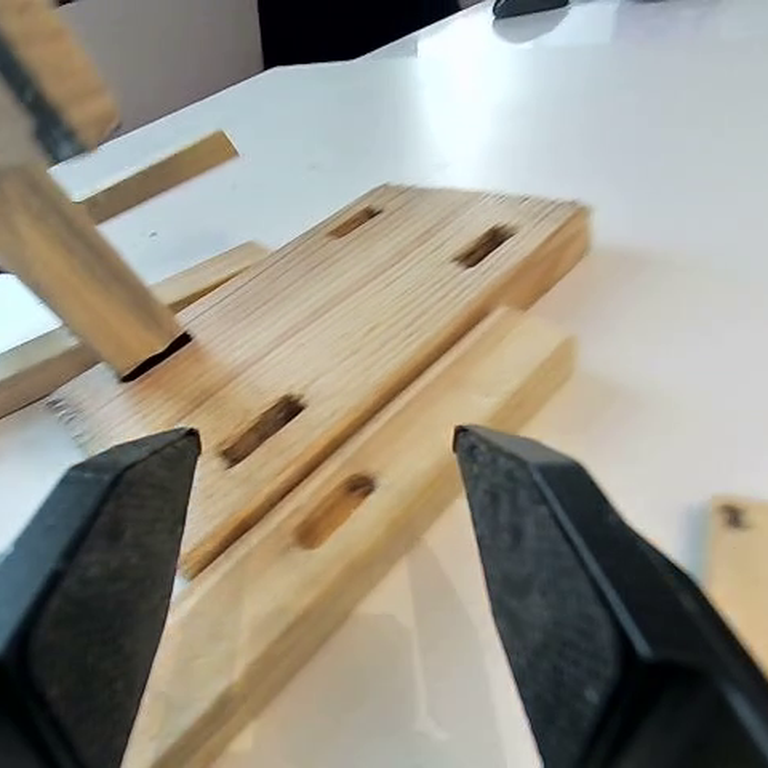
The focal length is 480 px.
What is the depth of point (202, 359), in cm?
20.5
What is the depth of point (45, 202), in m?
0.184
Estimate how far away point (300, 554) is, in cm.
13.2
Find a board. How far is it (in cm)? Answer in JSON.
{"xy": [260, 612], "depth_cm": 12.3}
